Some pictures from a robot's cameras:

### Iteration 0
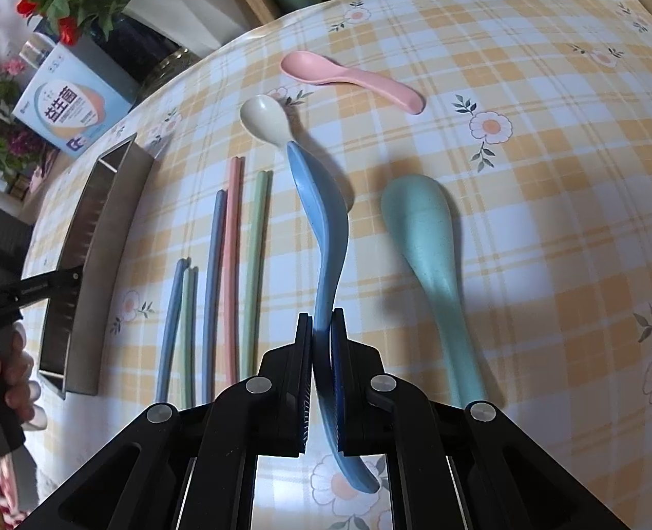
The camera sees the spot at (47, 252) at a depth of 40 centimetres.

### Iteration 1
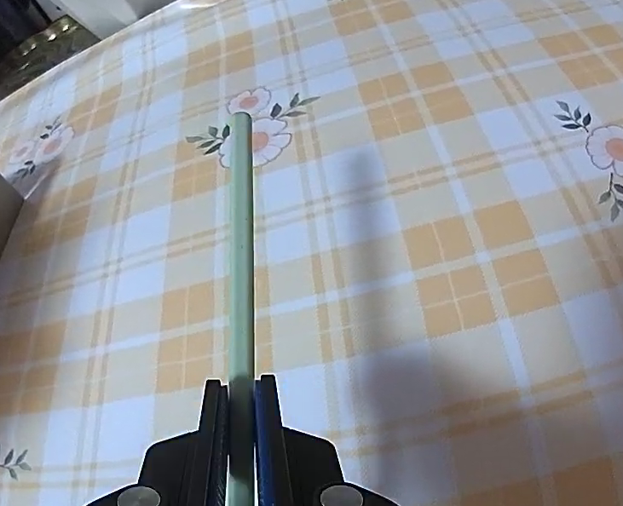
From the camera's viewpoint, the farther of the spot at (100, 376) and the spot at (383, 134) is the spot at (383, 134).
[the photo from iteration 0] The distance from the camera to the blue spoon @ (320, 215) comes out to 12 centimetres.

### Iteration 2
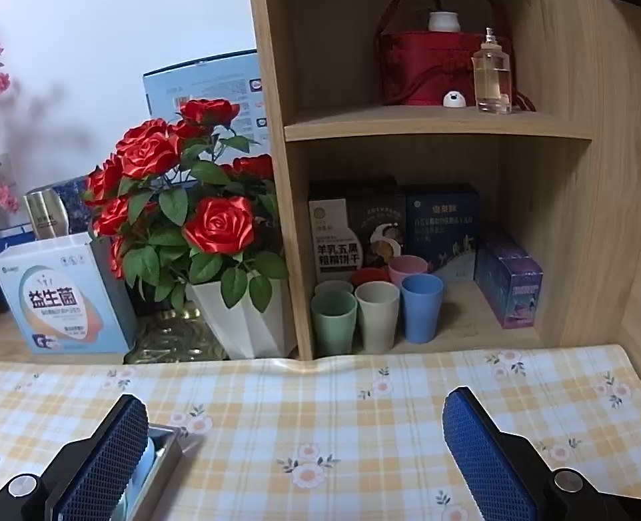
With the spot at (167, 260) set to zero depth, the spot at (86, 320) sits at 21 centimetres.
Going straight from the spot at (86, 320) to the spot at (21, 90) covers 63 centimetres.
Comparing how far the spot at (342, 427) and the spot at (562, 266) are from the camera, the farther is the spot at (562, 266).
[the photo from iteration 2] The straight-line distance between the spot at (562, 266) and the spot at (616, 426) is 26 centimetres.
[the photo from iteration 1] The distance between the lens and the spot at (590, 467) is 13 centimetres.

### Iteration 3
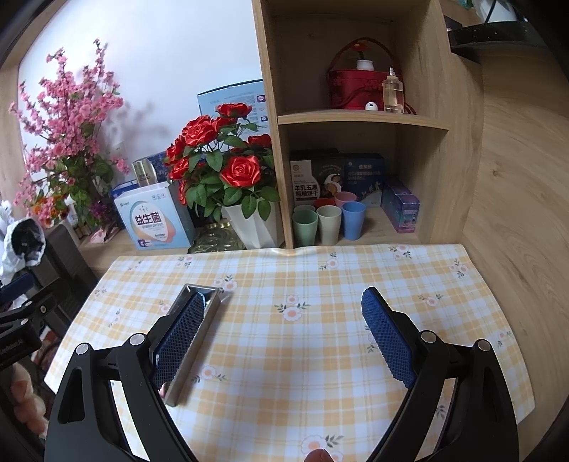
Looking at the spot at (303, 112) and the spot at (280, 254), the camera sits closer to the spot at (303, 112).
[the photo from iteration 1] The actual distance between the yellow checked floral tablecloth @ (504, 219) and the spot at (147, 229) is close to 16 centimetres.
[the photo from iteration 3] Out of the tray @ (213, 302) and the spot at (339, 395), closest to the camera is the spot at (339, 395).
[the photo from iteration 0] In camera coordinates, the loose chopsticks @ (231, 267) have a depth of 21 centimetres.
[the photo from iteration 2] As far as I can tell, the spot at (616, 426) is 42 centimetres from the camera.
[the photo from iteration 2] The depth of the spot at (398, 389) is 55 centimetres.
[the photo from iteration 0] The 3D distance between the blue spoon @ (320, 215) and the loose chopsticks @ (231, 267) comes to 11 centimetres.
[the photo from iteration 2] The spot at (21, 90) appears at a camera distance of 76 centimetres.
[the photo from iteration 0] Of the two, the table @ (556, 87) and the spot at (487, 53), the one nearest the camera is the table @ (556, 87).
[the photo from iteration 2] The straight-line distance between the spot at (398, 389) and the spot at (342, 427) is 10 centimetres.
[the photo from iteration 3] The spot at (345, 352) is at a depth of 34 centimetres.
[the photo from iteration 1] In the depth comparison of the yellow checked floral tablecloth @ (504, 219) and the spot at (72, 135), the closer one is the yellow checked floral tablecloth @ (504, 219).
